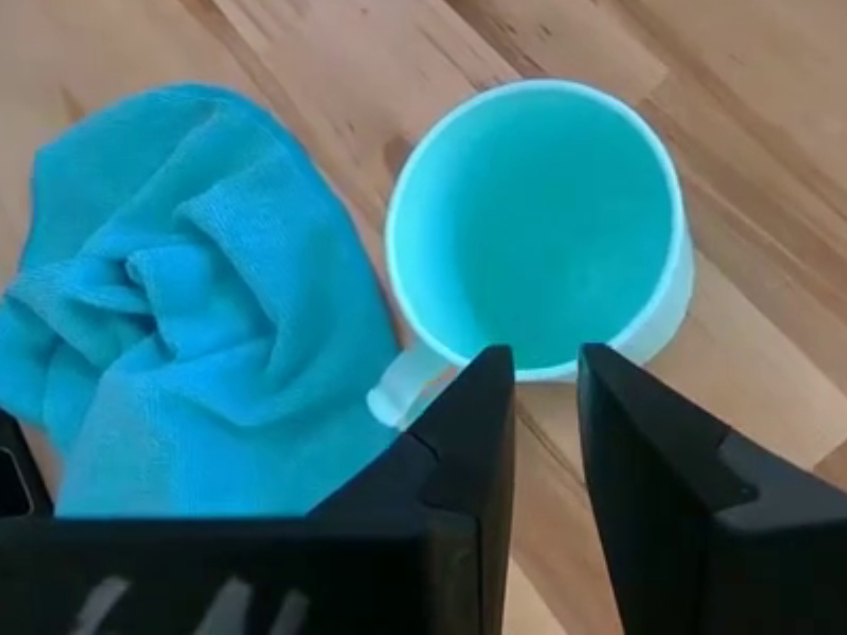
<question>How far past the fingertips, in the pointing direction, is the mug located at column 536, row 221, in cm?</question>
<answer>about 16.3cm</answer>
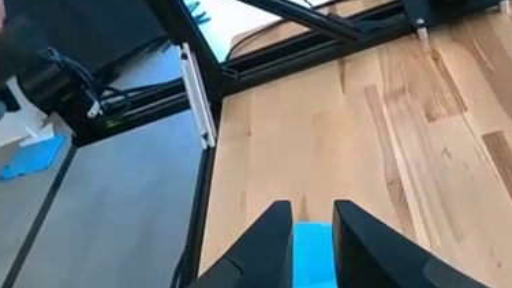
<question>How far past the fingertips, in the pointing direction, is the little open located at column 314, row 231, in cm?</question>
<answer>about 28.0cm</answer>
